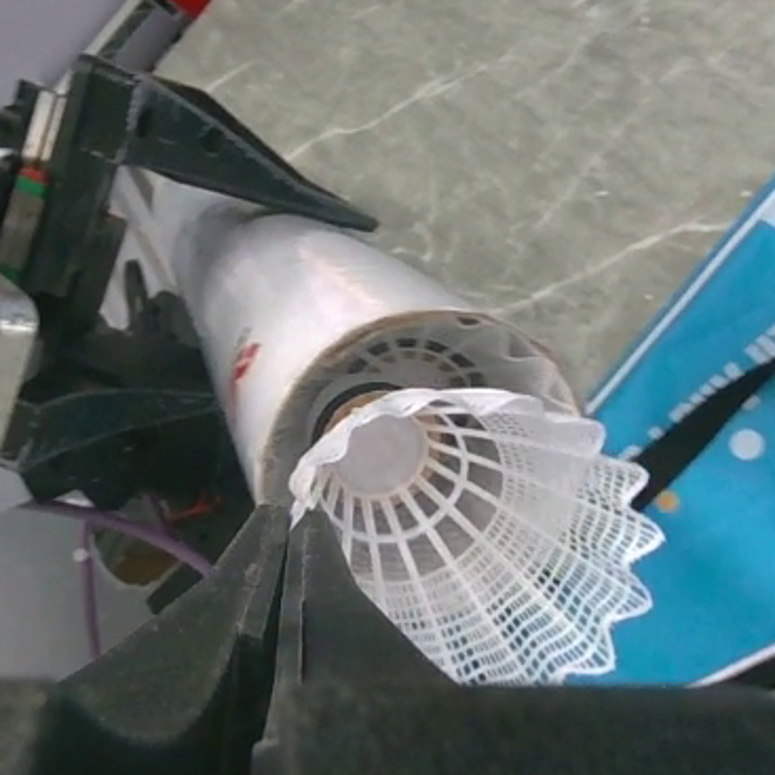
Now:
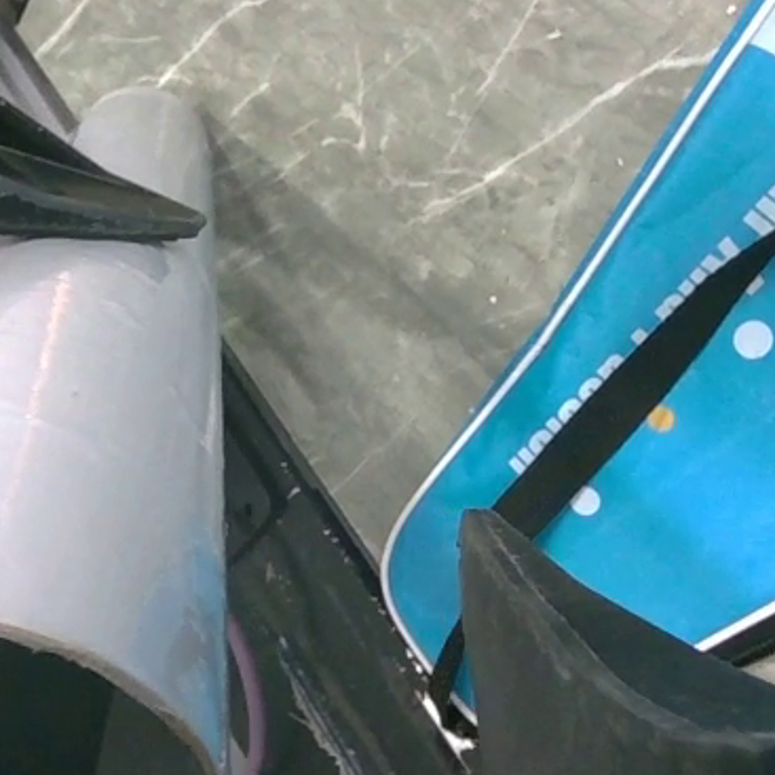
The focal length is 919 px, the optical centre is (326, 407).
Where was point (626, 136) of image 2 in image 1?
[655, 277]
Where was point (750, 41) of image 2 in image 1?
[761, 217]
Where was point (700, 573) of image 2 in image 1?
[689, 630]
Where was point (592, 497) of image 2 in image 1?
hidden
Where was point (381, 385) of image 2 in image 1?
hidden
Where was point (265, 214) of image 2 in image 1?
hidden
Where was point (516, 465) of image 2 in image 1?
hidden
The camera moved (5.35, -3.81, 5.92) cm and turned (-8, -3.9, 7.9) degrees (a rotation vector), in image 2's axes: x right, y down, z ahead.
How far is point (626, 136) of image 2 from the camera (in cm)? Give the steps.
In image 1: (655, 277)
Lens distortion: small
With the camera's turn undone = (655, 277) rotated by (8, 3.9, -7.9) degrees = (708, 85)
Disparity in x = 708 - 626 = 82 px
Pixels from centre = 708 - 326 = 382 px
Depth = (focal length * move right - pixels from centre * move ahead) / disparity = (919 * 5.35 - 382 * 5.92) / 82 = (4916.65 - 2261.44) / 82 = 2655.21 / 82 = 32.4 cm
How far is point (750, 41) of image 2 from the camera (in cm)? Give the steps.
In image 1: (761, 217)
Lens distortion: small
With the camera's turn undone = (761, 217) rotated by (8, 3.9, -7.9) degrees = (820, 0)
Disparity in x = 820 - 750 = 70 px
Pixels from centre = 820 - 326 = 494 px
Depth = (focal length * move right - pixels from centre * move ahead) / disparity = (919 * 5.35 - 494 * 5.92) / 70 = (4916.65 - 2924.48) / 70 = 1992.17 / 70 = 28.5 cm
